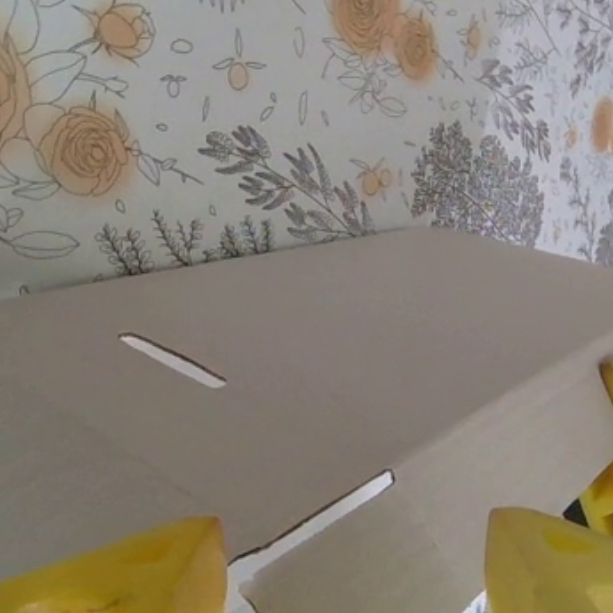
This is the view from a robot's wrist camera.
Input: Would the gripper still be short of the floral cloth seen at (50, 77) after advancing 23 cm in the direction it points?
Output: No.
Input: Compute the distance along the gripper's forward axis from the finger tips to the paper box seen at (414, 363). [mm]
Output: 73 mm.
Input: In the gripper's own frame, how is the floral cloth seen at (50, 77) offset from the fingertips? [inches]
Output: Left: 3.4 in, up: 1.6 in, forward: 5.3 in.
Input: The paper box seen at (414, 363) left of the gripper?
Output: No.
